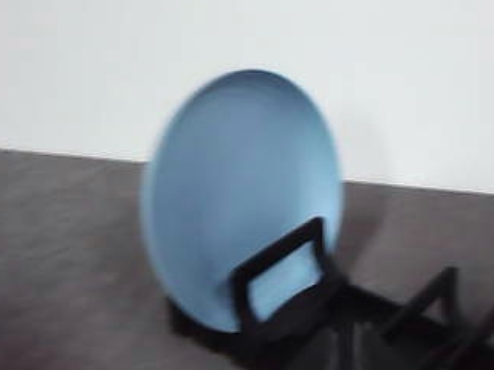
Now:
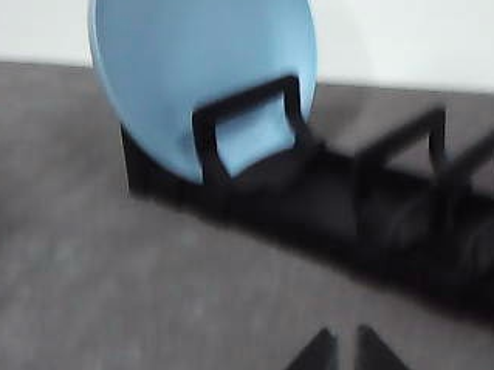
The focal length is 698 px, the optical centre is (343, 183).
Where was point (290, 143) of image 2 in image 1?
[315, 278]
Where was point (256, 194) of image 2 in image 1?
[285, 340]
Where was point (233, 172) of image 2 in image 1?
[264, 317]
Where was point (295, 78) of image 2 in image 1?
[320, 220]
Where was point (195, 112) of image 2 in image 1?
[232, 272]
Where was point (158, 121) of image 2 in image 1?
[198, 278]
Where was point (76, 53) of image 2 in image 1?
[116, 148]
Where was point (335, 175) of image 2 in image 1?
[355, 311]
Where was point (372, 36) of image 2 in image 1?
[391, 142]
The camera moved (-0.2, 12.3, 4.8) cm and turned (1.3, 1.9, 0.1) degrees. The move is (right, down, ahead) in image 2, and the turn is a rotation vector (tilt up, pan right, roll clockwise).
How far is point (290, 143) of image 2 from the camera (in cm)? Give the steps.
In image 1: (315, 278)
Lens distortion: small
With the camera's turn undone = (315, 278) rotated by (-1.3, -1.9, -0.1) degrees = (292, 294)
Parallax in y = 294 - 143 = 151 px
Pixels from centre = 294 - 183 = 111 px
Depth = (focal length * move down - pixels from centre * move ahead) / parallax = (698 * 12.3 - 111 * 4.8) / 151 = (8585.4 - 532.8) / 151 = 8052.6 / 151 = 53.3 cm
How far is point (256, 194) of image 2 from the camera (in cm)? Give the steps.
In image 1: (285, 340)
Lens distortion: small
With the camera's turn undone = (285, 340) rotated by (-1.3, -1.9, -0.1) degrees = (262, 357)
Parallax in y = 357 - 194 = 163 px
Pixels from centre = 357 - 183 = 174 px
Depth = (focal length * move down - pixels from centre * move ahead) / parallax = (698 * 12.3 - 174 * 4.8) / 163 = (8585.4 - 835.2) / 163 = 7750.2 / 163 = 47.5 cm
